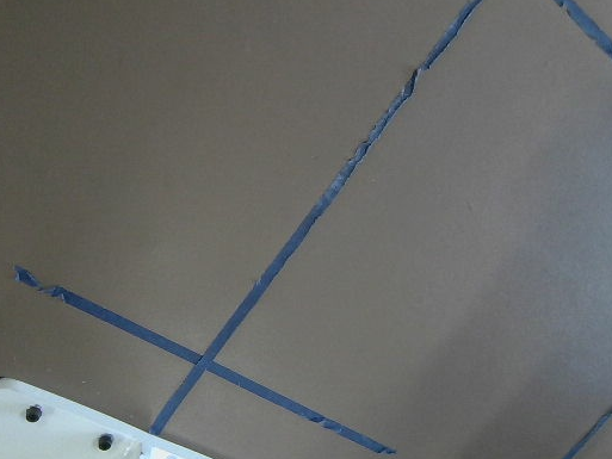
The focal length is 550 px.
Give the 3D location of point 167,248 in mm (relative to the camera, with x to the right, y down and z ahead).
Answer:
(-104, 14, 417)

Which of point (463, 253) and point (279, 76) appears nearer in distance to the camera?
point (279, 76)

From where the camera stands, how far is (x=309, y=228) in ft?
1.424

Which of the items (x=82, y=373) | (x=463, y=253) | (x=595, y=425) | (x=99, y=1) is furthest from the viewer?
(x=595, y=425)

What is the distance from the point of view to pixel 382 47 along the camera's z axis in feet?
1.295

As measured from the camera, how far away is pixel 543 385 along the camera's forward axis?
539mm

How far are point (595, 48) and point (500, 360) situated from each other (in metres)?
0.283

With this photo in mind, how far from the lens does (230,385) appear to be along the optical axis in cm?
47.1

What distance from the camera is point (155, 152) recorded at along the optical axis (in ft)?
1.281

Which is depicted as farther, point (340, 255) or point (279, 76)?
point (340, 255)

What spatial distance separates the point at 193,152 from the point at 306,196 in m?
0.090

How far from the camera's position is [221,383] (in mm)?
468

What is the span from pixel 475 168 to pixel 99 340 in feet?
1.065

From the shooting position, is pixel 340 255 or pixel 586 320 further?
pixel 586 320

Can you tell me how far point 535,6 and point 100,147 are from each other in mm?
330

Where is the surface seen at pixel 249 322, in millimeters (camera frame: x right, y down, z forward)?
(-45, 76, 453)

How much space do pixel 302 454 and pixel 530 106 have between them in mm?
361

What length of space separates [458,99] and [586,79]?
0.355ft

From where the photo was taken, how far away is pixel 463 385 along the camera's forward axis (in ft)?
1.705

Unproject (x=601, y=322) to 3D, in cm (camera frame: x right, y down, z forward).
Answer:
(28.1, 8.8, 52.6)

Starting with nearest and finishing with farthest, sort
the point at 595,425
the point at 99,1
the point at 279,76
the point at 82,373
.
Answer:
1. the point at 99,1
2. the point at 279,76
3. the point at 82,373
4. the point at 595,425

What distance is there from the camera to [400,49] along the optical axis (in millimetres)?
398

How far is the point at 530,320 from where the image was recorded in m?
0.508
